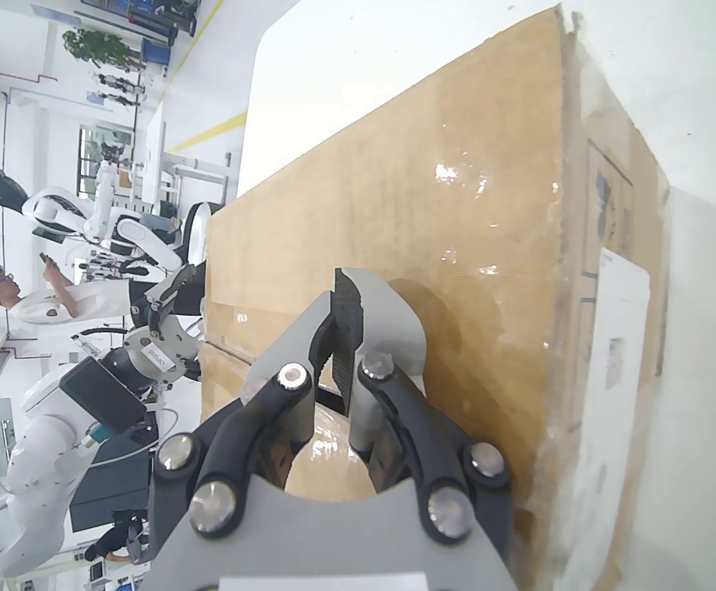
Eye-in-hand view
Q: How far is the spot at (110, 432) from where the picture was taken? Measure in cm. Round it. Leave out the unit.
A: 25
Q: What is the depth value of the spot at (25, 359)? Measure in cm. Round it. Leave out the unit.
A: 525
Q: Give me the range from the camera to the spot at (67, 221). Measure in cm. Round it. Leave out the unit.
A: 161
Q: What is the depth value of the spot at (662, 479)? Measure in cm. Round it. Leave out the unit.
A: 17
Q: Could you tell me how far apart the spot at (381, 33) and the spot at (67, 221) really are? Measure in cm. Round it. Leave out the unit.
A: 209
